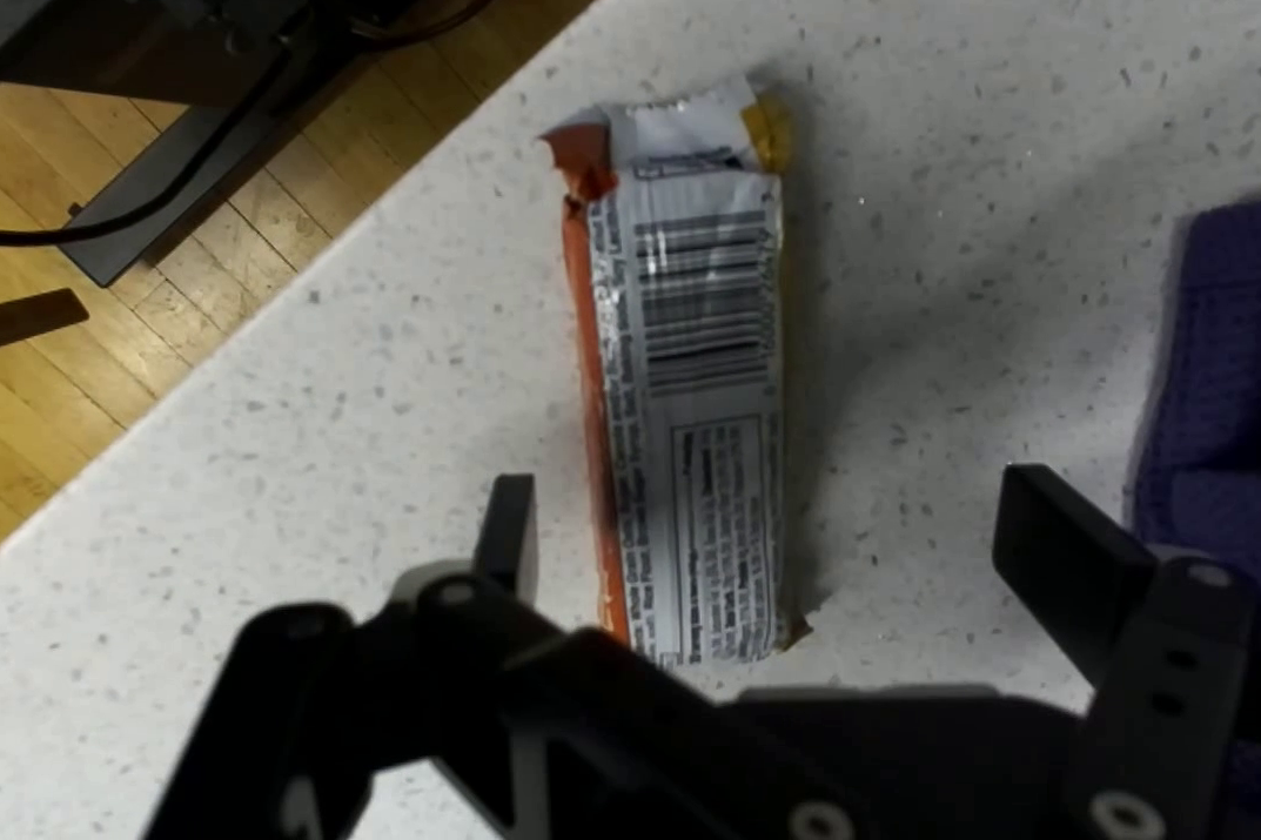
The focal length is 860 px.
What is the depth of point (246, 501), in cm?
18.4
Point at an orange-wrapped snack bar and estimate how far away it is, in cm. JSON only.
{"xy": [673, 166], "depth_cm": 15.3}
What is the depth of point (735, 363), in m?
0.16
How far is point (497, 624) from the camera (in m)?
0.10
